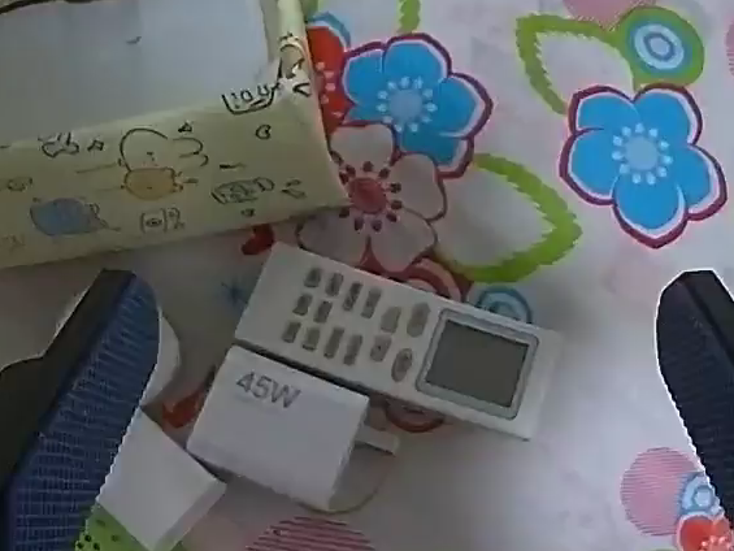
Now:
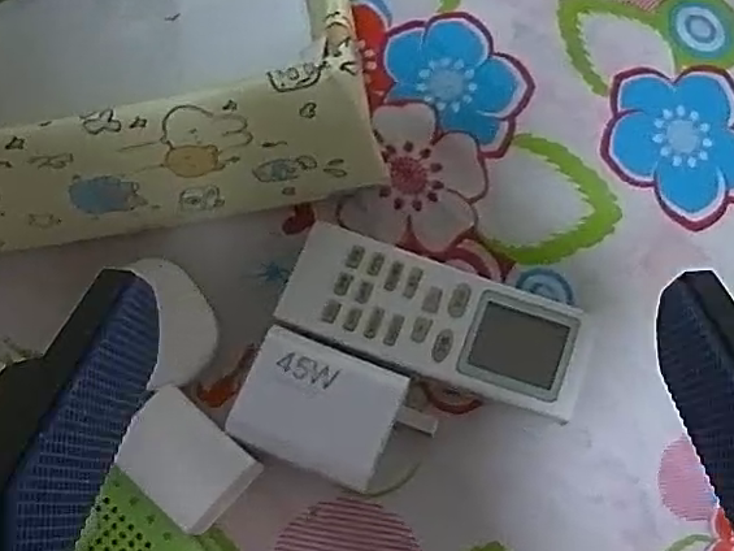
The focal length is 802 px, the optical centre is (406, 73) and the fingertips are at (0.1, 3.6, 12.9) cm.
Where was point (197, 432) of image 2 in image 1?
[160, 451]
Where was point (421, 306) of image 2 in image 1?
[380, 325]
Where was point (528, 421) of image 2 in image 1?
[488, 439]
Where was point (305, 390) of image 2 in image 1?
[266, 409]
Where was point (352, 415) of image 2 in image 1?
[313, 434]
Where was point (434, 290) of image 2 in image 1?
[393, 310]
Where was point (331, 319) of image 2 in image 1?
[291, 338]
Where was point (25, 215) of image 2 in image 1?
out of view
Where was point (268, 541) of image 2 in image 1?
out of view
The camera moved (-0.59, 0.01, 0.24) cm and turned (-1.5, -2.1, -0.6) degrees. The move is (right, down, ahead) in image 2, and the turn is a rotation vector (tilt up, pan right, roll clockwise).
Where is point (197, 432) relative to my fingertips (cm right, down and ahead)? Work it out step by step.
Match in image 1: (160, 451)
Lens distortion: too large to triangulate
Estimated depth ~ 26.7 cm
Right of the camera ~ -7.7 cm
Down from the camera ~ 13.2 cm
Offset = (right, down, depth) - fingertips = (-7.7, 13.2, 26.7) - (0.1, 3.6, 12.9) = (-7.8, 9.6, 13.8) cm
Between the fingers? no
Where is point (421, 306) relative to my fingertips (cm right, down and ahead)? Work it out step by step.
Match in image 1: (380, 325)
Lens distortion: too large to triangulate
Estimated depth ~ 30.0 cm
Right of the camera ~ 0.6 cm
Down from the camera ~ 9.0 cm
Offset = (right, down, depth) - fingertips = (0.6, 9.0, 30.0) - (0.1, 3.6, 12.9) = (0.5, 5.4, 17.1) cm
Between the fingers? no
